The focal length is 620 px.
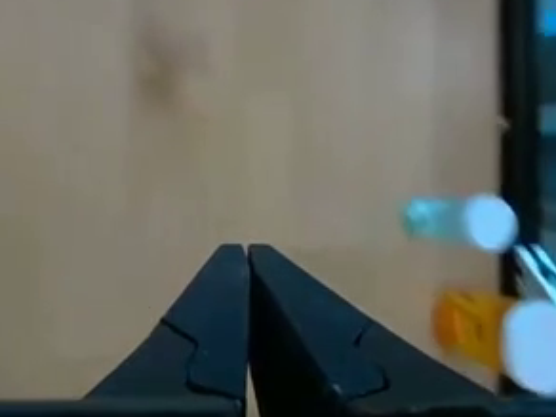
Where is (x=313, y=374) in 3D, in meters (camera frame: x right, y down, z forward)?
(0.003, 0.017, 0.066)

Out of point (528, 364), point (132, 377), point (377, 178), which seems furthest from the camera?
point (377, 178)

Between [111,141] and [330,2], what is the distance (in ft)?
0.499

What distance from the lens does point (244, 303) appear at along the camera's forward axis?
0.279 feet

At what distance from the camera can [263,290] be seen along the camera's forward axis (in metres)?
0.087

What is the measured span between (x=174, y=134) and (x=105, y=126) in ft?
0.122

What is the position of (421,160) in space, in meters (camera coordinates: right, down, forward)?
(0.085, -0.029, 0.390)

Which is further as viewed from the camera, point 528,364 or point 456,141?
point 456,141

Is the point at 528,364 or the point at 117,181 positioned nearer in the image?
the point at 117,181

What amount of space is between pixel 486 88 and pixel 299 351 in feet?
1.223

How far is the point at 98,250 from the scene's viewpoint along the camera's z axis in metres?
0.313

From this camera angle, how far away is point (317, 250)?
0.364m

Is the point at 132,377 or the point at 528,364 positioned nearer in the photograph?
the point at 132,377

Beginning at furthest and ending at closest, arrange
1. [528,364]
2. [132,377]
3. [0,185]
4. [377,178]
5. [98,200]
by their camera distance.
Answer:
[377,178]
[528,364]
[98,200]
[0,185]
[132,377]

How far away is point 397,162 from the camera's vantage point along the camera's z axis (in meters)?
0.383

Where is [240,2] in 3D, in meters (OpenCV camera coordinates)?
(-0.021, -0.114, 0.337)

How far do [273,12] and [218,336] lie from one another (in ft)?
0.989

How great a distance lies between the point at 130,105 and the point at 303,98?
0.101m

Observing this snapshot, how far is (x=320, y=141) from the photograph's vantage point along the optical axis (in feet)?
1.187

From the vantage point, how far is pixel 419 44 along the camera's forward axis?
38.6cm

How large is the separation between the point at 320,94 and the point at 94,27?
0.134m

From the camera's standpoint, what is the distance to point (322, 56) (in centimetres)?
36.0

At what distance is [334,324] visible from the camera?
0.076 metres
